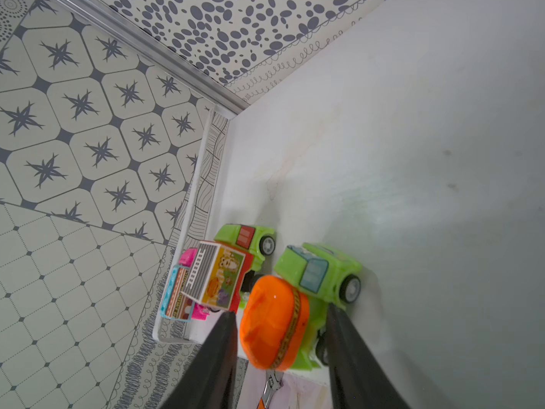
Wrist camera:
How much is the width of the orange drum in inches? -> around 1.0 in
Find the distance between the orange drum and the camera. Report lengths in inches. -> around 3.8 in
